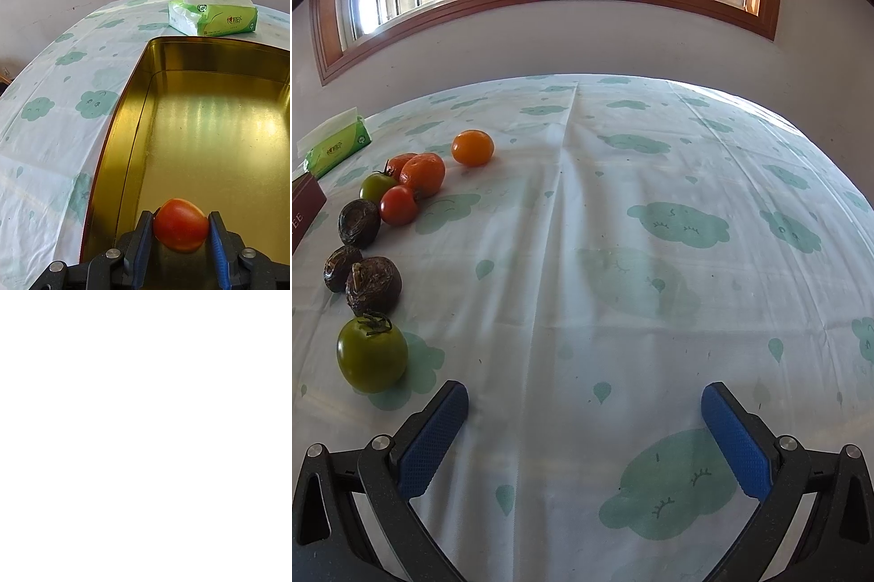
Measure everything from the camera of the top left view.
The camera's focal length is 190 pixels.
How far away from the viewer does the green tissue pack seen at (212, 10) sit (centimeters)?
~23.2 cm

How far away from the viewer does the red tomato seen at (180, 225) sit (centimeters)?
~10.2 cm

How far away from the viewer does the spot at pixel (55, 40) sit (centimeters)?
~40.6 cm

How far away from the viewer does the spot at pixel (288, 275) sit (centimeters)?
~4.9 cm

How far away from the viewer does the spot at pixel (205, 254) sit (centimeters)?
~11.2 cm

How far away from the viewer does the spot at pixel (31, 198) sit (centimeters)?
~16.6 cm

